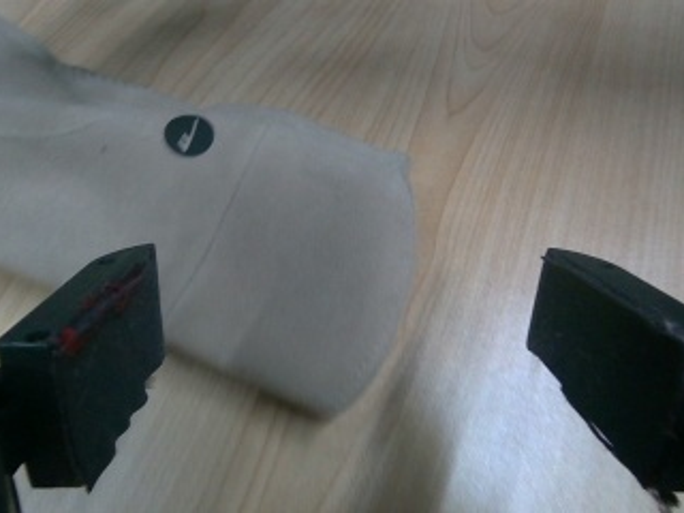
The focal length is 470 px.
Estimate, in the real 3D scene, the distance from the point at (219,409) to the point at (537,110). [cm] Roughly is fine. About 17 centimetres.
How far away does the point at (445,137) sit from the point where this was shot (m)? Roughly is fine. About 0.19 metres.
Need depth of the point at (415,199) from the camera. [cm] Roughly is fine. About 17 centimetres.
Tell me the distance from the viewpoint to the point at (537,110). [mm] About 198 millimetres.
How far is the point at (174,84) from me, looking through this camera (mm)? About 195 millimetres.
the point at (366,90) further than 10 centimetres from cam Yes.
